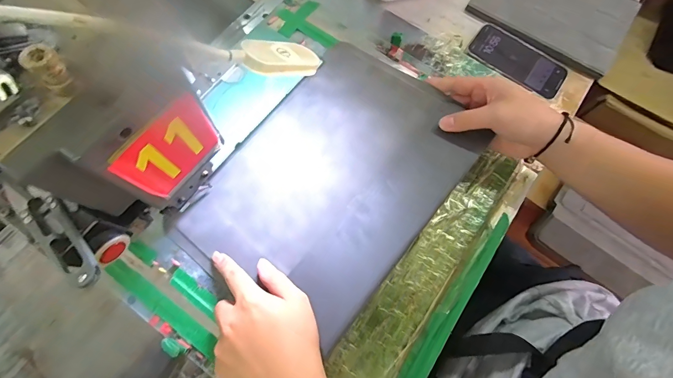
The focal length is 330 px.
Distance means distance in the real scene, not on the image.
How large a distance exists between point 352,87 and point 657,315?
37.7cm

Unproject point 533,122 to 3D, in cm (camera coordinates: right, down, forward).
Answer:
(21.7, -7.3, 36.4)

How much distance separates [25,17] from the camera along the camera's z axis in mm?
180

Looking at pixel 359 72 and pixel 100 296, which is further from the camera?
pixel 359 72

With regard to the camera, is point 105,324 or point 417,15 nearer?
point 105,324

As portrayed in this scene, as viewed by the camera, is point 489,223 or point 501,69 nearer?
point 489,223

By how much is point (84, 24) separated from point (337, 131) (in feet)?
0.921

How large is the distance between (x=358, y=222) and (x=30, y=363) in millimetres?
376

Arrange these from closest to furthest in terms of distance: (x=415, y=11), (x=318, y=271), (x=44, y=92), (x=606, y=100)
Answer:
(x=44, y=92) → (x=318, y=271) → (x=415, y=11) → (x=606, y=100)

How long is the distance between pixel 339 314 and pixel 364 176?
0.523 ft

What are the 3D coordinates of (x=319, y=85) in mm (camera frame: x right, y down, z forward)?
(-23, -142, 453)

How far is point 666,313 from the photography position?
0.238m

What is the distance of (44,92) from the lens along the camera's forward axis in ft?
0.607

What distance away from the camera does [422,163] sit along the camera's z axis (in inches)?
15.78

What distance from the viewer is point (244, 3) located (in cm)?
52.2

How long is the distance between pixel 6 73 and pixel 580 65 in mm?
648

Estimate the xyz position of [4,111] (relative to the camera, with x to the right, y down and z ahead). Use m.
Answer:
(-0.176, -0.041, 0.175)

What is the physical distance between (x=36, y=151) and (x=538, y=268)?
25.02 inches

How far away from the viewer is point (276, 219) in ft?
1.283

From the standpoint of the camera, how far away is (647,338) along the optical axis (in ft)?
0.779

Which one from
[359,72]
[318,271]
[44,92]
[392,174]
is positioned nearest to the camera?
[44,92]

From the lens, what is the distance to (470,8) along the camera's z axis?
528 millimetres

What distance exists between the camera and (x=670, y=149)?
950 mm
